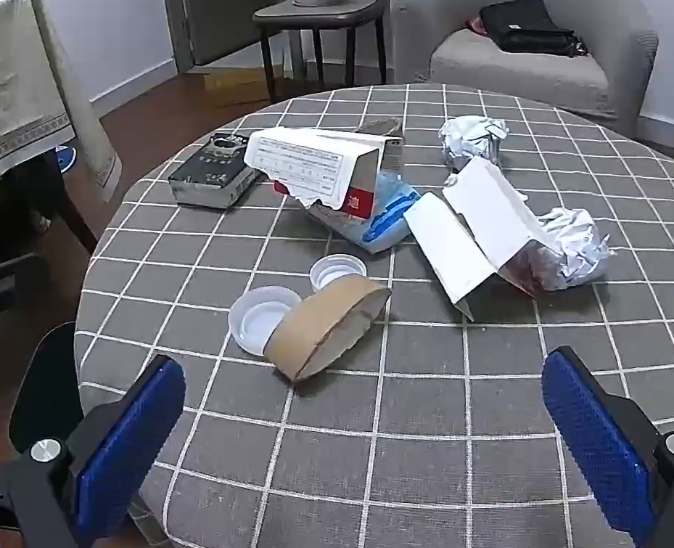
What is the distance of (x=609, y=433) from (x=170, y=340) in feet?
0.703

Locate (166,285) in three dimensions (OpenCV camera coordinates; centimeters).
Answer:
(-10.6, 0.9, 26.3)

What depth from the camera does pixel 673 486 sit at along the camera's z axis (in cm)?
5.4

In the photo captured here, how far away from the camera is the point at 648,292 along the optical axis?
22.4cm

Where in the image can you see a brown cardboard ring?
(327,328)

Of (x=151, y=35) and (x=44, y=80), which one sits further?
(x=151, y=35)

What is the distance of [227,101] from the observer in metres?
1.831

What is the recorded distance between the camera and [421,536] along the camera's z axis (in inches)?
5.88

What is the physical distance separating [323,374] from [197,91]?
216.8 cm

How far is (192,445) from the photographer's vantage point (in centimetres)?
18.5

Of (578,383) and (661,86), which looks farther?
(661,86)

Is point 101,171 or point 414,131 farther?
point 101,171

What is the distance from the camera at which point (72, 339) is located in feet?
1.888

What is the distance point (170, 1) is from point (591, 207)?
8.312 ft

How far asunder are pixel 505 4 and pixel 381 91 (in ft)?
3.718

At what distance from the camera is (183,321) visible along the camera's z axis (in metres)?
0.241

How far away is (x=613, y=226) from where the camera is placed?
0.889ft

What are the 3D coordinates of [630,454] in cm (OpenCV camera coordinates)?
(5.5, 3.6, 6.7)
